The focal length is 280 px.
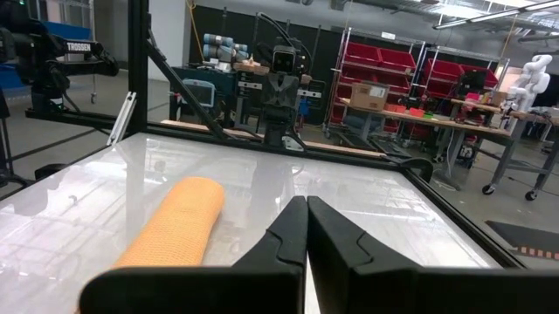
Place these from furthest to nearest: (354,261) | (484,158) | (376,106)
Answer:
(484,158)
(376,106)
(354,261)

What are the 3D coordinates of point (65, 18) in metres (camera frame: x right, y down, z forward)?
(-3.205, -2.073, 4.146)

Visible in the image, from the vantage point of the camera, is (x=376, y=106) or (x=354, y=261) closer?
(x=354, y=261)

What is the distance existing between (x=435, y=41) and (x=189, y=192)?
521.1 cm

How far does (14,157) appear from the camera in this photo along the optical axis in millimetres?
2151

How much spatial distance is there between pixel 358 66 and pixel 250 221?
13.912 feet

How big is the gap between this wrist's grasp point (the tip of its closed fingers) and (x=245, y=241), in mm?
294

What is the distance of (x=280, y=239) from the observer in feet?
0.230

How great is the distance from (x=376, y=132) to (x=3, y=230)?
3481 mm

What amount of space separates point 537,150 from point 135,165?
4771 mm

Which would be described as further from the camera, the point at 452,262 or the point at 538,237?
the point at 538,237

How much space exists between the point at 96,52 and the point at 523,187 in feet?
15.120

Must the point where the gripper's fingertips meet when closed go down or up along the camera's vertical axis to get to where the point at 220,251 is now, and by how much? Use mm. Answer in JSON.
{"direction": "down", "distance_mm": 99}

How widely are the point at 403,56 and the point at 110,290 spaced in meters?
4.809

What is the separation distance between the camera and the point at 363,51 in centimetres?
422.8

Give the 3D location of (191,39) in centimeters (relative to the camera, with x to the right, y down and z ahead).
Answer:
(-144.4, -191.6, 453.1)

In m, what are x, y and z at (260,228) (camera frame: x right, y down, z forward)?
(-0.030, 0.103, 0.415)

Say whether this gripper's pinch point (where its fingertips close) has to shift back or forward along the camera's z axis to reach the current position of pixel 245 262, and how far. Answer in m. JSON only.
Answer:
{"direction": "back", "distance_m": 0.051}

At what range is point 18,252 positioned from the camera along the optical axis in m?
0.298

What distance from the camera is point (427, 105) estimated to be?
3.697m

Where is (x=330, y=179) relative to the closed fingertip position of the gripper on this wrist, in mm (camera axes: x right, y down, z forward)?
(101, 28, 531)

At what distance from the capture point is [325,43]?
4.325m

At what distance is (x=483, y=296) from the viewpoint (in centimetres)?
3.6

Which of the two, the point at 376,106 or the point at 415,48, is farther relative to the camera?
the point at 415,48

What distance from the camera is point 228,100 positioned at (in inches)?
108.99

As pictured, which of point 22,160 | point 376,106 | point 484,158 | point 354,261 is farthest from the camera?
point 484,158

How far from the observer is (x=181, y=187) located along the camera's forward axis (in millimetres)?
396
